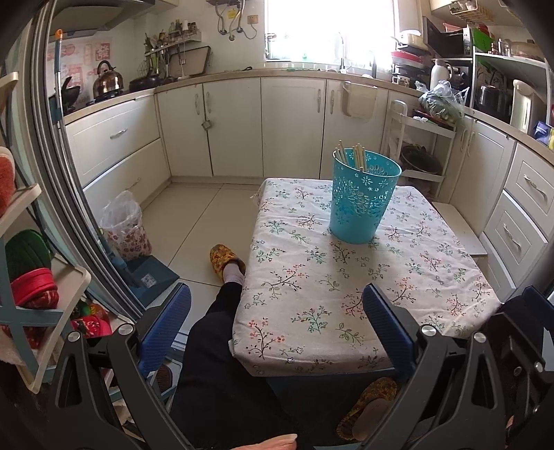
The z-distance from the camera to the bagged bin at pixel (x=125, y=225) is 75.8cm.
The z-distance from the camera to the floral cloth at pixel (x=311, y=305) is 29.8cm.
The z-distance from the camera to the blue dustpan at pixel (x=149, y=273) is 84.4cm.
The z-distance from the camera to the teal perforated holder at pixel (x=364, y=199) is 33.6cm.
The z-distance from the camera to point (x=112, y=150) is 86.4cm.
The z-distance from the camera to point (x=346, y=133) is 112.9cm.
